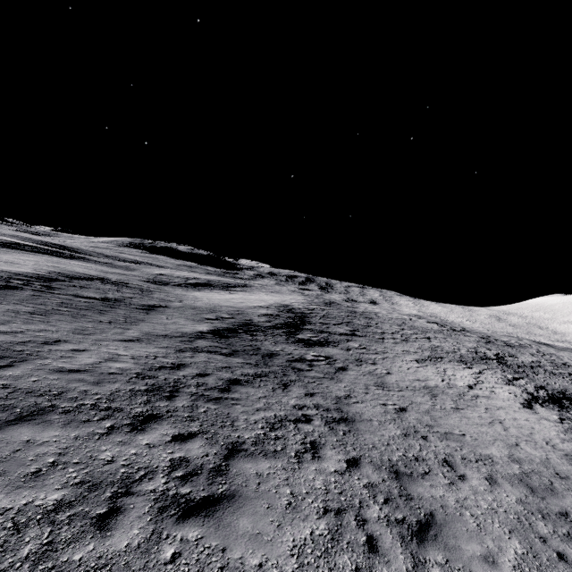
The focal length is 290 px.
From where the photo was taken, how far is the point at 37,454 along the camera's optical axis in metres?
4.76

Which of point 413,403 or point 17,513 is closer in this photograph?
point 17,513

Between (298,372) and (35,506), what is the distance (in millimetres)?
10696

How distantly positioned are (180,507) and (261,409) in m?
4.43

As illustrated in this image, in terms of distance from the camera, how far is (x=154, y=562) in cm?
356

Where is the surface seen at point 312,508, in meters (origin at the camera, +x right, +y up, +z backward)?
(0.48, -4.04, -5.20)

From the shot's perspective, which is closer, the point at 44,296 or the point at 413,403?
the point at 413,403

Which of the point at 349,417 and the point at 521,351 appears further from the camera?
the point at 521,351

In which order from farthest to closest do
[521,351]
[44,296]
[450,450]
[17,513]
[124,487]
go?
[521,351]
[44,296]
[450,450]
[124,487]
[17,513]

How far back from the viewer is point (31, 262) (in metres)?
24.5

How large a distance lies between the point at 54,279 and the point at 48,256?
64.3 feet

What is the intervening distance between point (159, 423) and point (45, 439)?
6.82ft

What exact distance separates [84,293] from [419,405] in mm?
20159

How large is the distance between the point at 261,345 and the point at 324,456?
1008 cm

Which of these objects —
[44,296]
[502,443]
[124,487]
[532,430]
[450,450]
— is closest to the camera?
[124,487]

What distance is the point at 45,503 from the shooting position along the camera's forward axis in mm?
3945

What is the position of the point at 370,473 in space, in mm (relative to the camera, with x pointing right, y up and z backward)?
(2012, -4460, -6812)

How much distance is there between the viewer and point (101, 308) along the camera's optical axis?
1587 cm

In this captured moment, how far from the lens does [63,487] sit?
4270mm

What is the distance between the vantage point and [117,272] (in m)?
35.5

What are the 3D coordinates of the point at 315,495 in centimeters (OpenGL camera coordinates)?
(58, -407, -555)

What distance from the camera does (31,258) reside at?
2667 cm

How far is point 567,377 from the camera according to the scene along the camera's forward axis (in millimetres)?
24766
